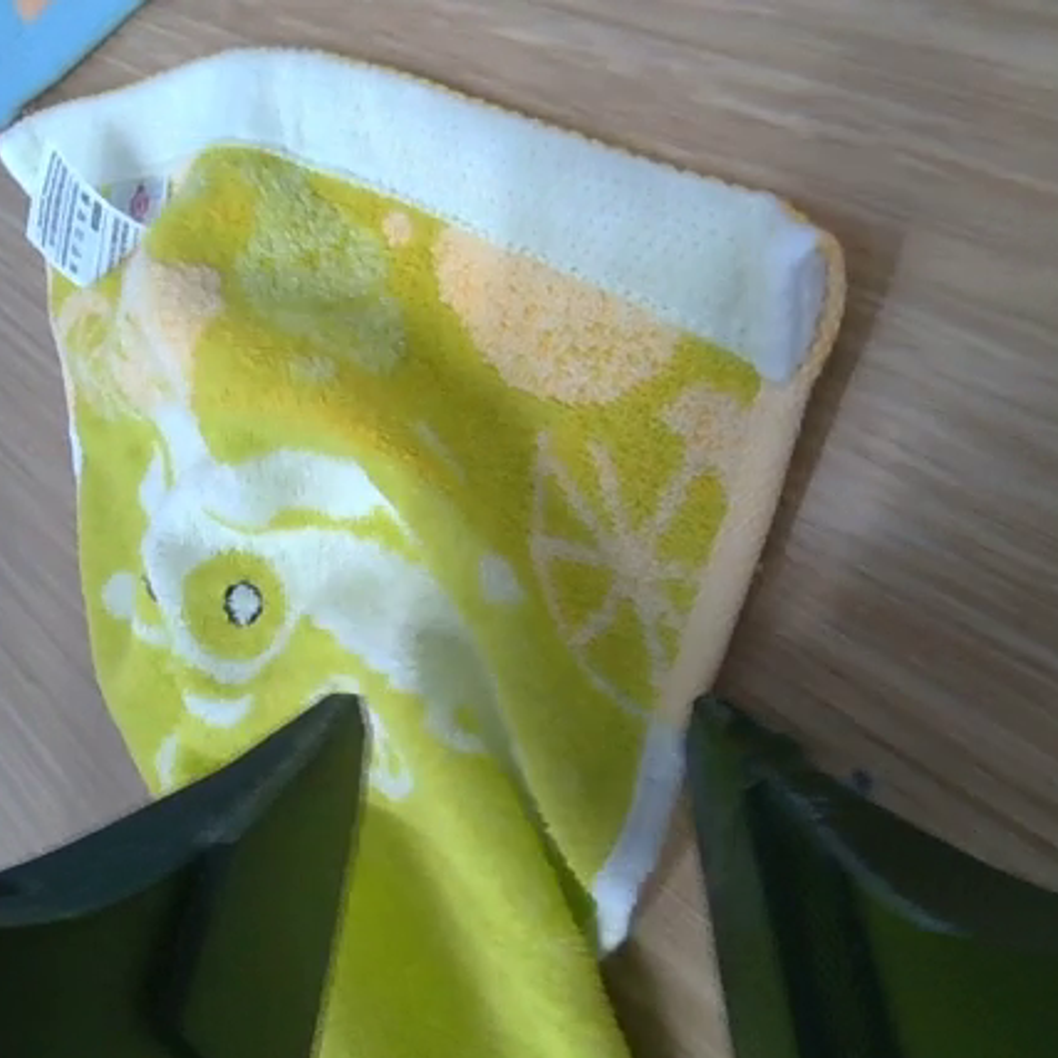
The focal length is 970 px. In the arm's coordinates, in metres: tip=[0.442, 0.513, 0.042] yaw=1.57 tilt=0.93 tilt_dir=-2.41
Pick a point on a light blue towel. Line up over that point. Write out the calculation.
Light blue towel: pixel (23, 48)
Where the gripper would land: (528, 708)
Error right in the picture ≈ -0.179 m
Error up in the picture ≈ 0.128 m
Picture right, in the arm's axes = (cos(yaw), sin(yaw)) = (cos(1.57), sin(1.57)) = (0.001, 1.000)
Picture up, in the arm's axes = (-sin(yaw), cos(yaw)) = (-1.000, 0.001)
Move = error right · picture right + error up · picture up = -0.179 · (0.001, 1.000) + 0.128 · (-1.000, 0.001) = (-0.128, -0.179) m
Target = tip + move = (0.442, 0.513) + (-0.128, -0.179) = (0.314, 0.334) m
Distance to move = √((-0.128)² + (-0.179)²) = 0.220 m
Already lined up (within 0.02 m)? 0.220 ≥ 0.02, so no
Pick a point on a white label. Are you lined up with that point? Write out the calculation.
White label: pixel (78, 229)
Where the gripper would land: (528, 708)
Error right in the picture ≈ -0.131 m
Error up in the picture ≈ 0.080 m
Picture right, in the arm's axes = (cos(yaw), sin(yaw)) = (cos(1.57), sin(1.57)) = (0.001, 1.000)
Picture up, in the arm's axes = (-sin(yaw), cos(yaw)) = (-1.000, 0.001)
Move = error right · picture right + error up · picture up = -0.131 · (0.001, 1.000) + 0.080 · (-1.000, 0.001) = (-0.080, -0.131) m
Target = tip + move = (0.442, 0.513) + (-0.080, -0.131) = (0.362, 0.382) m
Distance to move = √((-0.080)² + (-0.131)²) = 0.153 m
Lined up (within 0.02 m)? 0.153 ≥ 0.02, so no
